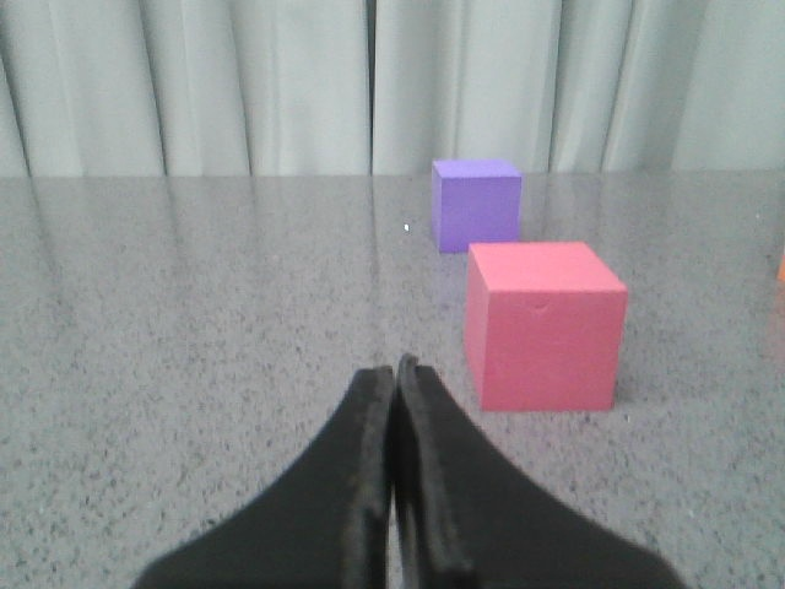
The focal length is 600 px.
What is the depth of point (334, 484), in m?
0.07
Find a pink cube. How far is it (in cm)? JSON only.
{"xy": [546, 306], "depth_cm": 25.4}
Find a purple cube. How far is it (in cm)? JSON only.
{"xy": [475, 207], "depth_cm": 45.4}
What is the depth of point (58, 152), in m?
0.70
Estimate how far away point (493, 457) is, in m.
0.08
